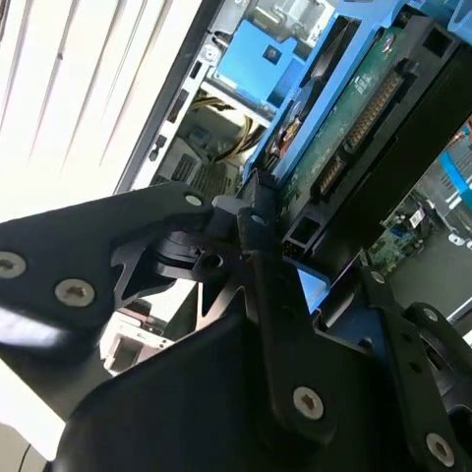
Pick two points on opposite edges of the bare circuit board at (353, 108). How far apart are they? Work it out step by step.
Physical span ≈ 5.4 cm
Endpoints: (298, 196), (402, 32)
Apparent span = √((402 − 298)² + (196 − 32)²) = 194 px
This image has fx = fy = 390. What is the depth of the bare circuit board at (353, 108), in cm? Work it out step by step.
Depth = focal length × physical span ÷ apparent span = 390 × 5.4 ÷ 194 = 10.9 cm
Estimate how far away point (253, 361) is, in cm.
7.2
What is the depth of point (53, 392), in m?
0.060
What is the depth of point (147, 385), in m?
0.062
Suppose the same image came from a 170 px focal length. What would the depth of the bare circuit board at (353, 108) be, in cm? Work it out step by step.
Depth = focal length × physical span ÷ apparent span = 170 × 5.4 ÷ 194 = 4.7 cm
